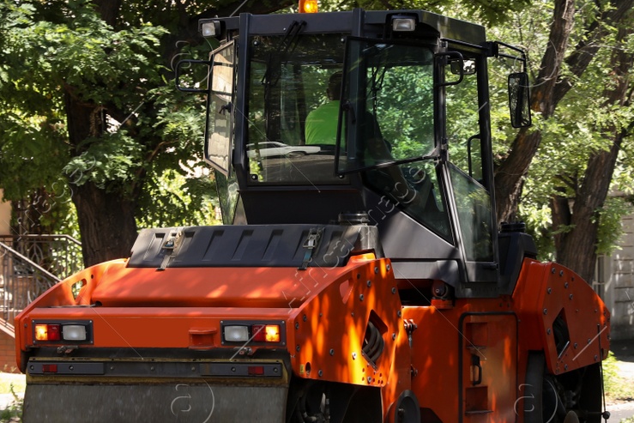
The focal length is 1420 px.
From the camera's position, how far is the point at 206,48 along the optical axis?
1400cm

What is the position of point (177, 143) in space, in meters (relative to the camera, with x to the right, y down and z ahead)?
(-1.41, -0.68, 14.33)

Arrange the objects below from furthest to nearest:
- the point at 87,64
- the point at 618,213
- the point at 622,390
the point at 618,213 → the point at 622,390 → the point at 87,64

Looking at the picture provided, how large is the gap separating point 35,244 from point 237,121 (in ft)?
48.6

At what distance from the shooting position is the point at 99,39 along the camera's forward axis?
13673mm

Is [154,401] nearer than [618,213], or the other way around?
[154,401]

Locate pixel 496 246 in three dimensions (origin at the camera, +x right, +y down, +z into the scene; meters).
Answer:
(1.36, 0.27, 10.71)

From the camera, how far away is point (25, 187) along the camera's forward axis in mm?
16010

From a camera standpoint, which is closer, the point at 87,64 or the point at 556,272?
the point at 556,272

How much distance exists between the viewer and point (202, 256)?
9178mm

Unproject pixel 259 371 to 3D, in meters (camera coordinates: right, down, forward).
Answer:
(-0.33, 0.91, 8.12)

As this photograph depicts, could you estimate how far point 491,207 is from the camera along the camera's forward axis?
35.2ft

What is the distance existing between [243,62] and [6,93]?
5.03 metres

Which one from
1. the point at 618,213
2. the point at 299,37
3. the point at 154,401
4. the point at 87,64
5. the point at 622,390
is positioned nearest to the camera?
the point at 154,401

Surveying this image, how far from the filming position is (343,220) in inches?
374

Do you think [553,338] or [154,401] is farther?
[553,338]

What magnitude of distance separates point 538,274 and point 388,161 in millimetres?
1845

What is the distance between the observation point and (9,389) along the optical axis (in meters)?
18.5

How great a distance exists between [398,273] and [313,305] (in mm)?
1665

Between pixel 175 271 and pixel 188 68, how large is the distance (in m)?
4.13

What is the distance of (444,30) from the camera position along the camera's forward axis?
9981 mm

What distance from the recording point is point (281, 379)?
8.11 m

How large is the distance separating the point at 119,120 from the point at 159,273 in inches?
232
